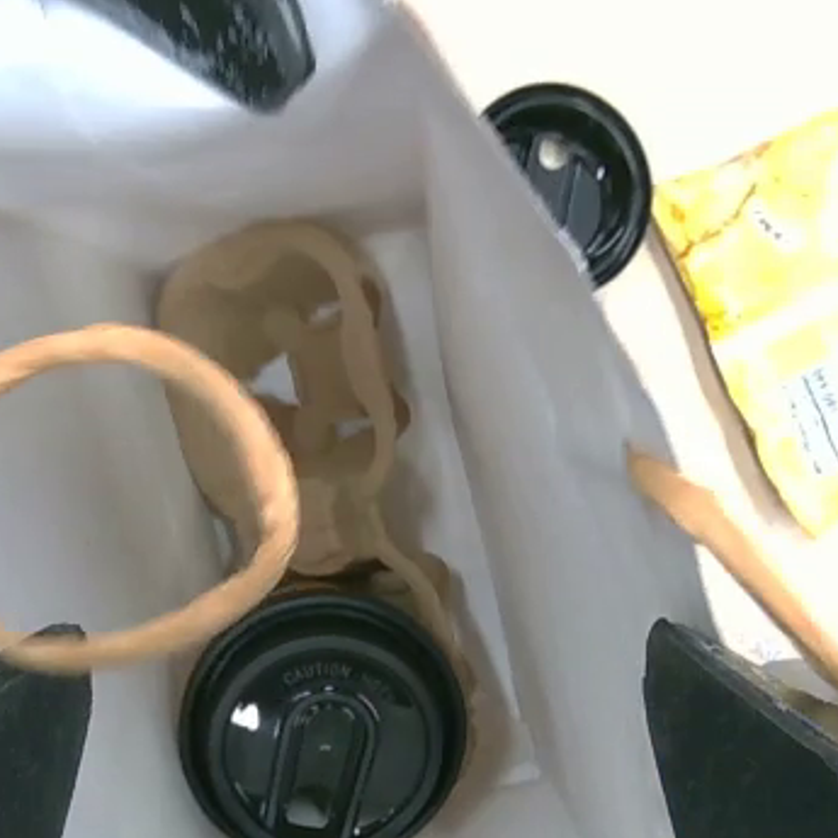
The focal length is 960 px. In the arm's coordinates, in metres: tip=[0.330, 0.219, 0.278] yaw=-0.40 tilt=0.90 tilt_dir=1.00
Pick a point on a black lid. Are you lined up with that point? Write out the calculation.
Black lid: pixel (574, 144)
Where the gripper would land if it went straight down: (243, 575)
Error right in the image ≈ 0.144 m
Error up in the image ≈ 0.188 m
Image right, in the arm's axes = (cos(yaw), sin(yaw)) = (cos(-0.40), sin(-0.40)) = (0.921, -0.389)
Image up, in the arm's axes = (-sin(yaw), cos(yaw)) = (0.389, 0.921)
Move = error right * image right + error up * image up = 0.144 * (0.921, -0.389) + 0.188 * (0.389, 0.921) = (0.206, 0.117) m
Goal = tip + move = (0.330, 0.219) + (0.206, 0.117) = (0.536, 0.336) m
Length of the move = sqrt(0.206^2 + 0.117^2) = 0.237 m
Lined up (within 0.02 m)? 0.237 >= 0.02, so no
